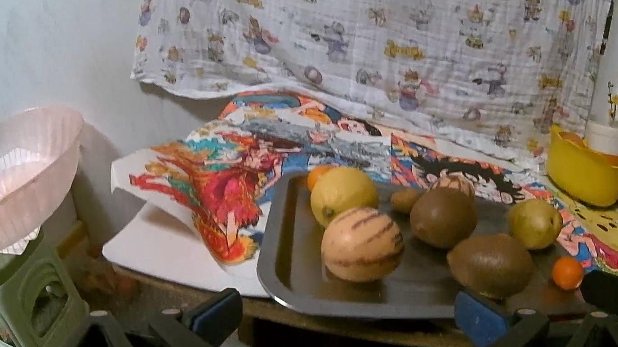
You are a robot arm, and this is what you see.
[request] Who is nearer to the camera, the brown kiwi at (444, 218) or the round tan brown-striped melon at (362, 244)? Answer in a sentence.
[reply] That would be the round tan brown-striped melon.
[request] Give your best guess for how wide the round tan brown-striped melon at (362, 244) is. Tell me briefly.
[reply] 5.3 cm wide.
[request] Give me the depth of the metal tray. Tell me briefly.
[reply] Looks like 24.0 cm.
